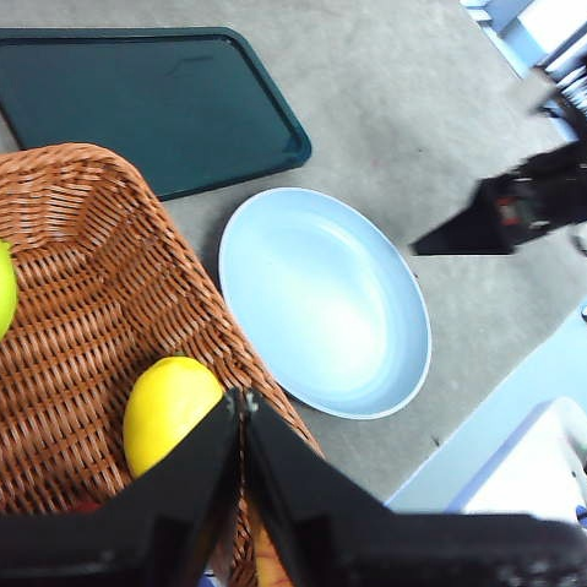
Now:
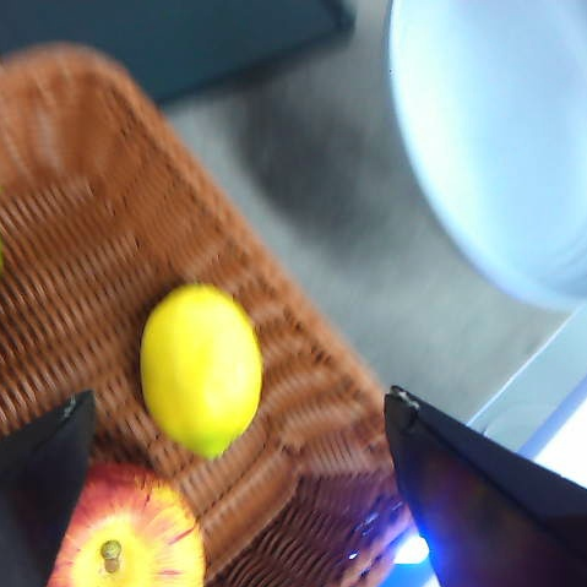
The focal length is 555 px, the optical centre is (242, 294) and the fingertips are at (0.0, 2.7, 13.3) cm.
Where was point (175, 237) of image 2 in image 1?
[162, 309]
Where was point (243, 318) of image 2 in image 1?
[218, 386]
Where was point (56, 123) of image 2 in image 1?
[68, 203]
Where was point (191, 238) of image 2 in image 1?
[177, 311]
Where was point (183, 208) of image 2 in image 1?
[173, 286]
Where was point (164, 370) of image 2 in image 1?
[152, 424]
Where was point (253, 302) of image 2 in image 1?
[226, 374]
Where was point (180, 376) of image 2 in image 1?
[166, 430]
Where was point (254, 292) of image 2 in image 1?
[228, 365]
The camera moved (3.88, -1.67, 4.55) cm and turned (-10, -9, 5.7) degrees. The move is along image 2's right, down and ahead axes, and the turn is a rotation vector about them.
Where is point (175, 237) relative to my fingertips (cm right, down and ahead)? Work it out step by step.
In image 1: (162, 309)
Lens distortion: small
Without the rotation = (162, 309) rotated by (10, 9, -5.7) degrees = (246, 215)
Shift in x = 246 - 175 = 71 px
Pixels from centre = 246 - 242 = 4 px
Depth = (focal length * move right - pixels from centre * move ahead) / shift = (555 * 3.88 - 4 * 4.55) / 71 = (2153.4 - 18.2) / 71 = 2135.2 / 71 = 30.1 cm
Right of the camera = (x - centre x) * depth / focal length = (175 - 242) * 30.1 / 555 = -3.6 cm
Down from the camera = (y - centre y) * depth / focal length = (237 - 294) * 30.1 / 555 = -3.1 cm
Offset = (right, down, depth) - fingertips = (-3.6, -3.1, 30.1) - (0.0, 2.7, 13.3) = (-3.6, -5.8, 16.8) cm
Between the fingers? no
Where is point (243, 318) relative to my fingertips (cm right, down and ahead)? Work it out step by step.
In image 1: (218, 386)
Lens distortion: small
Without the rotation = (218, 386) rotated by (10, 9, -5.7) degrees = (310, 286)
Shift in x = 310 - 243 = 67 px
Pixels from centre = 310 - 242 = 68 px
Depth = (focal length * move right - pixels from centre * move ahead) / shift = (555 * 3.88 - 68 * 4.55) / 67 = (2153.4 - 309.4) / 67 = 1844 / 67 = 27.5 cm
Right of the camera = (x - centre x) * depth / focal length = (243 - 242) * 27.5 / 555 = 0.0 cm
Down from the camera = (y - centre y) * depth / focal length = (318 - 294) * 27.5 / 555 = 1.2 cm
Offset = (right, down, depth) - fingertips = (0.0, 1.2, 27.5) - (0.0, 2.7, 13.3) = (0.0, -1.5, 14.2) cm
Between the fingers? no
